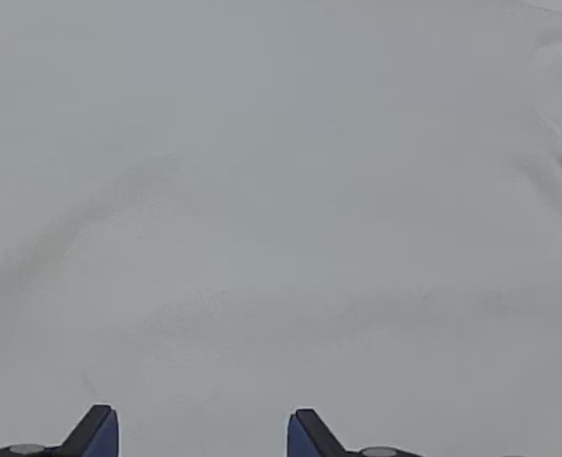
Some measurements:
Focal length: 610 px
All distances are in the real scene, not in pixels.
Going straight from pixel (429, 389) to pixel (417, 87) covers 13.8 centimetres.
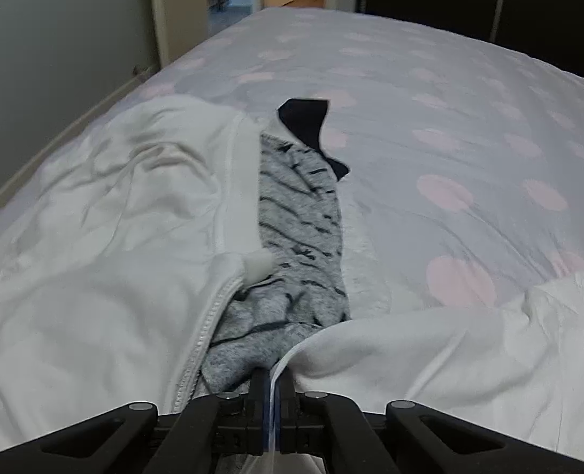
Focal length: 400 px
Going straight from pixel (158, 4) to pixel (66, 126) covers 72.6 centimetres.
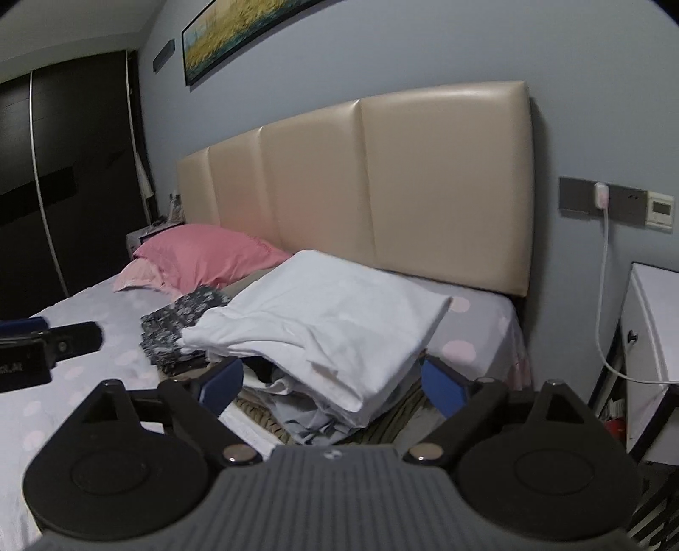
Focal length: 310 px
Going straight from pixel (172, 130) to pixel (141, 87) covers 83.4 centimetres.
